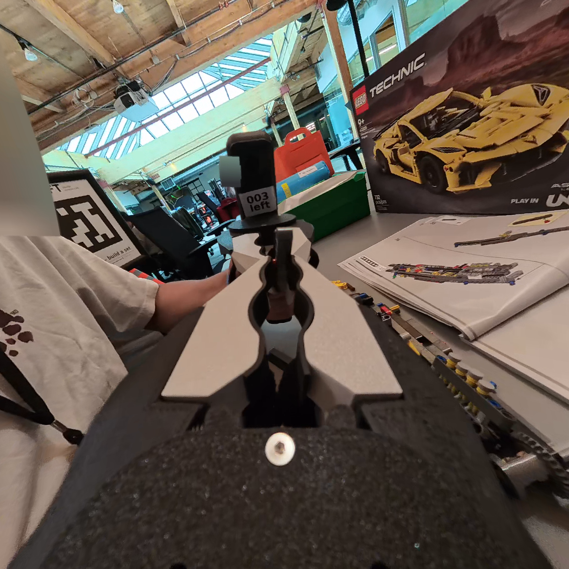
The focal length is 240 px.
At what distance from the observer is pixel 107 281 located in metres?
0.378

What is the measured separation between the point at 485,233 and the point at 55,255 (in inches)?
23.17

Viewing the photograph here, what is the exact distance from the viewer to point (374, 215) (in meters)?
0.594

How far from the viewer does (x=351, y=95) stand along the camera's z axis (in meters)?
0.489

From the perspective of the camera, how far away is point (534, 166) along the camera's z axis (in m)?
0.295

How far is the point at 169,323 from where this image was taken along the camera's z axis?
16.91 inches

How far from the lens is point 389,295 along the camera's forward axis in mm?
311

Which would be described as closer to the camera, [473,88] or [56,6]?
[473,88]

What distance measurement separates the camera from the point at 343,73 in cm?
448.0

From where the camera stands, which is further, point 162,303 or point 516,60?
point 162,303

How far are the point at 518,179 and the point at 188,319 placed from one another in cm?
44.1

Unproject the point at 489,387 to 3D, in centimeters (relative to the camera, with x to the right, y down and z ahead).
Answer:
(12.2, 6.1, 14.2)

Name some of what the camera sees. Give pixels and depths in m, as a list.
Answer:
- green bin [332,206]: 0.573 m

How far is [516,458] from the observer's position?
123mm

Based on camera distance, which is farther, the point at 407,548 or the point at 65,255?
the point at 65,255

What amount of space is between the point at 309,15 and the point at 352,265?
6567mm

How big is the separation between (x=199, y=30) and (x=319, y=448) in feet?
18.835

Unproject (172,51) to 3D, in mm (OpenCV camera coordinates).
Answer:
(-1836, -3821, 3918)
